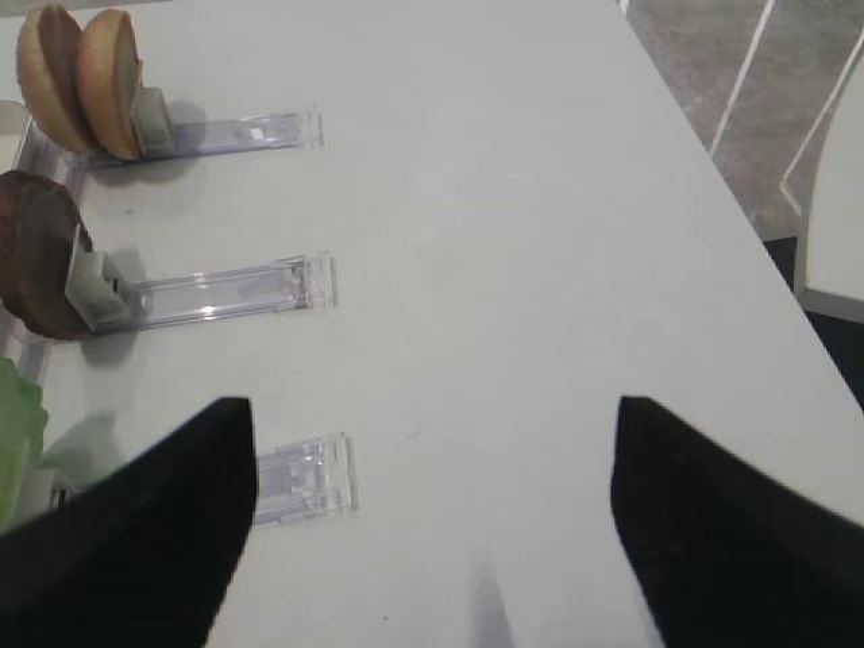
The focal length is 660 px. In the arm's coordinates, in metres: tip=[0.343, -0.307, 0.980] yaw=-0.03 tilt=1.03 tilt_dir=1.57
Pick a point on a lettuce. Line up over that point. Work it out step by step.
Lettuce: at (15, 432)
Going straight down, the gripper lands: below the picture
Error right in the picture: about -0.177 m
Error up in the picture: about 0.070 m
Picture right, in the arm's axes = (cos(yaw), sin(yaw)) = (cos(-0.03), sin(-0.03)) = (1.000, -0.030)
Picture up, in the arm's axes = (-sin(yaw), cos(yaw)) = (0.030, 1.000)
Move = error right * picture right + error up * picture up = -0.177 * (1.000, -0.030) + 0.070 * (0.030, 1.000) = (-0.175, 0.075) m
New position = tip + move = (0.343, -0.307) + (-0.175, 0.075) = (0.168, -0.232) m
Distance to move = sqrt((-0.175)^2 + 0.075^2) = 0.190 m
Lined up before moving (within 0.02 m)? 0.190 >= 0.02, so no
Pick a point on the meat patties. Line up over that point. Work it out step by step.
Meat patties: at (39, 270)
Going straight down, the gripper lands: below the picture
Error right in the picture: about -0.200 m
Error up in the picture: about 0.157 m
Picture right, in the arm's axes = (cos(yaw), sin(yaw)) = (cos(-0.03), sin(-0.03)) = (1.000, -0.030)
Picture up, in the arm's axes = (-sin(yaw), cos(yaw)) = (0.030, 1.000)
Move = error right * picture right + error up * picture up = -0.200 * (1.000, -0.030) + 0.157 * (0.030, 1.000) = (-0.195, 0.163) m
New position = tip + move = (0.343, -0.307) + (-0.195, 0.163) = (0.148, -0.144) m
Distance to move = sqrt((-0.195)^2 + 0.163^2) = 0.254 m
Lined up before moving (within 0.02 m)? 0.254 >= 0.02, so no
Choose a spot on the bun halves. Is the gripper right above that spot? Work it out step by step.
Bun halves: at (84, 78)
Going straight down, the gripper lands: below the picture
Error right in the picture: about -0.219 m
Error up in the picture: about 0.302 m
Picture right, in the arm's axes = (cos(yaw), sin(yaw)) = (cos(-0.03), sin(-0.03)) = (1.000, -0.030)
Picture up, in the arm's axes = (-sin(yaw), cos(yaw)) = (0.030, 1.000)
Move = error right * picture right + error up * picture up = -0.219 * (1.000, -0.030) + 0.302 * (0.030, 1.000) = (-0.210, 0.309) m
New position = tip + move = (0.343, -0.307) + (-0.210, 0.309) = (0.133, 0.002) m
Distance to move = sqrt((-0.210)^2 + 0.309^2) = 0.374 m
Lined up (within 0.02 m)? 0.374 >= 0.02, so no
